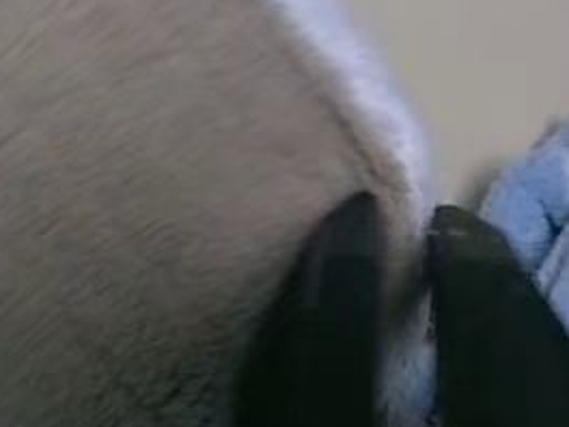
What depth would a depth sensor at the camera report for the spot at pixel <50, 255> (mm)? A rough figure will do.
About 127 millimetres.
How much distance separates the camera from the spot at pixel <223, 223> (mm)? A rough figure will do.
About 134 millimetres.
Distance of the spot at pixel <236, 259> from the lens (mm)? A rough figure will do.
About 134 millimetres.
